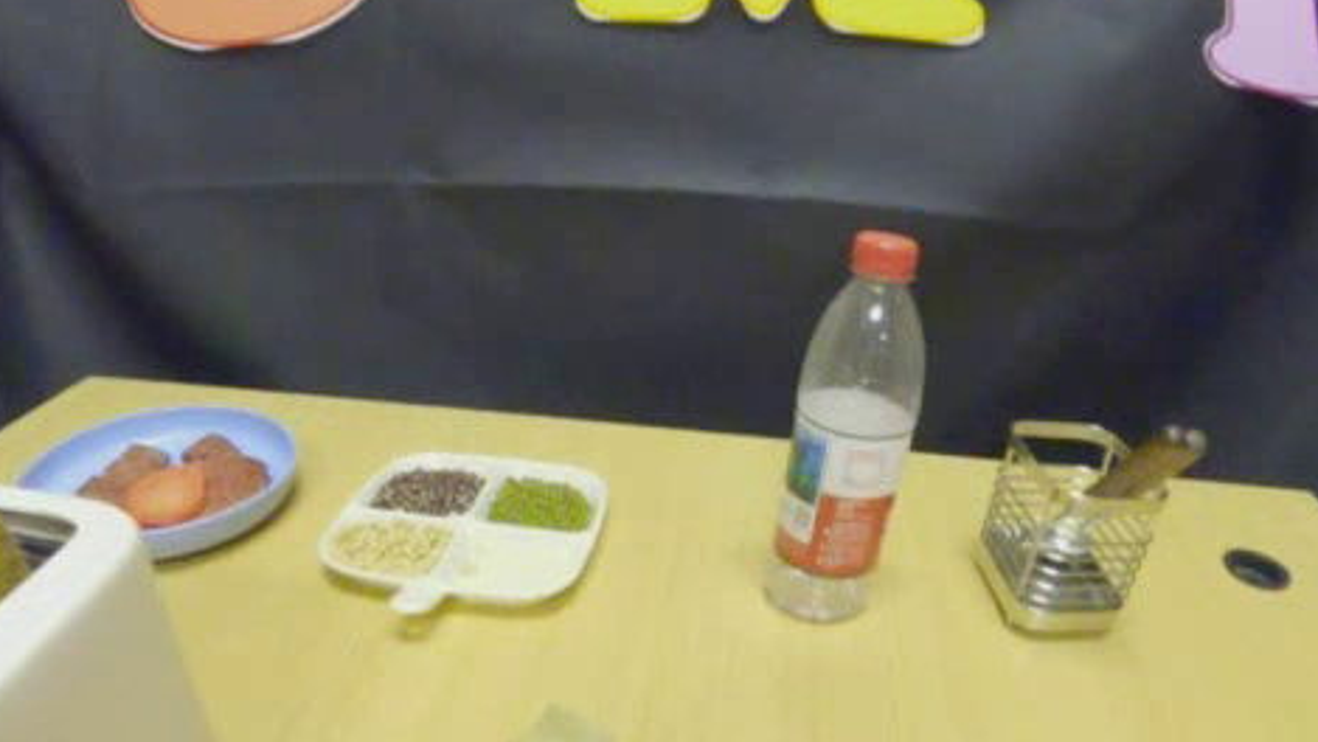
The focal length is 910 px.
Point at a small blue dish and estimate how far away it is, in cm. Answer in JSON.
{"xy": [158, 428], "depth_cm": 62.5}
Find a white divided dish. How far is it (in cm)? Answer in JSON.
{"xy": [434, 555], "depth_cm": 50.3}
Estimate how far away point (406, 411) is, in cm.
72.6
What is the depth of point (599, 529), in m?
0.55
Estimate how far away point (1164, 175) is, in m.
0.66
